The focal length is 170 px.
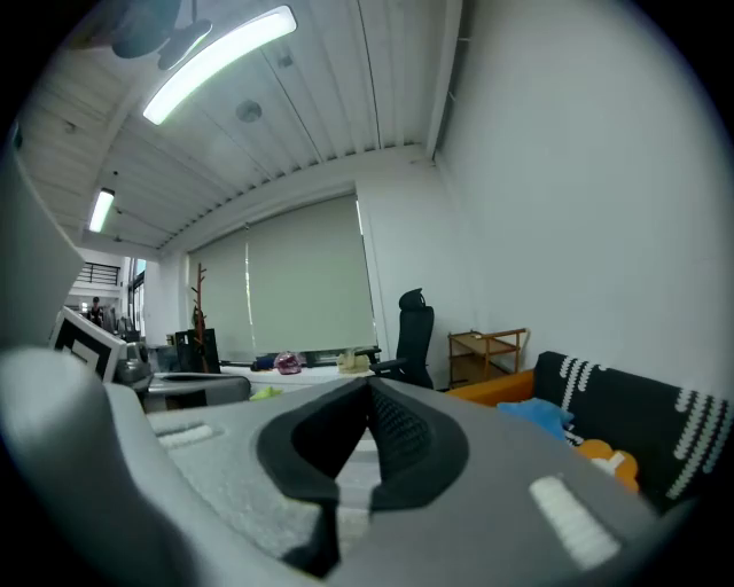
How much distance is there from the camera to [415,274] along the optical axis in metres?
1.69

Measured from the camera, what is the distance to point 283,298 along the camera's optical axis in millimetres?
2011

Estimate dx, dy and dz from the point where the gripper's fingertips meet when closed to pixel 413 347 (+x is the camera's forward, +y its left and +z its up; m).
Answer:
(1.136, -0.335, -0.345)

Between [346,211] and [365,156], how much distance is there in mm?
773

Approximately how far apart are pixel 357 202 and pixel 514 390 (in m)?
2.19

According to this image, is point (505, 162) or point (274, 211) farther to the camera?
point (274, 211)

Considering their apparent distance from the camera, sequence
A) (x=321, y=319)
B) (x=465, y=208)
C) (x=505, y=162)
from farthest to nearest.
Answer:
1. (x=321, y=319)
2. (x=465, y=208)
3. (x=505, y=162)

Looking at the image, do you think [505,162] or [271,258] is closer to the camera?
[505,162]

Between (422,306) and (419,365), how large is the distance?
0.41 metres

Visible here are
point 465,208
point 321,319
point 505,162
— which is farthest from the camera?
point 321,319

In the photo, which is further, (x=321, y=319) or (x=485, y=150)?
(x=321, y=319)

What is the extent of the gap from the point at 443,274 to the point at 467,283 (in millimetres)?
263

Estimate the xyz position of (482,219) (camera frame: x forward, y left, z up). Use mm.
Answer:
(1250, -952, 634)

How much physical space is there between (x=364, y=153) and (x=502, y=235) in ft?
6.20

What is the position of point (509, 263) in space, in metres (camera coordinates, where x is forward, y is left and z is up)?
(1.010, -0.978, 0.220)

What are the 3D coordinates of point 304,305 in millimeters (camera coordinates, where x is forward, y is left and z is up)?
(1959, 758, -128)

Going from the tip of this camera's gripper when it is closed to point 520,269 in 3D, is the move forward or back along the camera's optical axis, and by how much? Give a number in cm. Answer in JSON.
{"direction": "forward", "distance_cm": 80.9}

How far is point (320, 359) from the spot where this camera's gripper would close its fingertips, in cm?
212.5

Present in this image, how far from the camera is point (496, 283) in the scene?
3.960ft

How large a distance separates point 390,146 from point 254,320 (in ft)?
9.40

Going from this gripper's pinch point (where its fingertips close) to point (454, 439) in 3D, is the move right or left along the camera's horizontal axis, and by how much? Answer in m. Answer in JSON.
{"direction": "right", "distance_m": 0.035}

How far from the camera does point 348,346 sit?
1852mm

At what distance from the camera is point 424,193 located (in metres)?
1.72

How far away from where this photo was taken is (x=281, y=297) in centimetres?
201.8

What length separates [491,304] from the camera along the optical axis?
1.30m

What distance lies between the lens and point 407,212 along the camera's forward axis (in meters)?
1.74

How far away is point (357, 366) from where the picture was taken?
5.548 feet
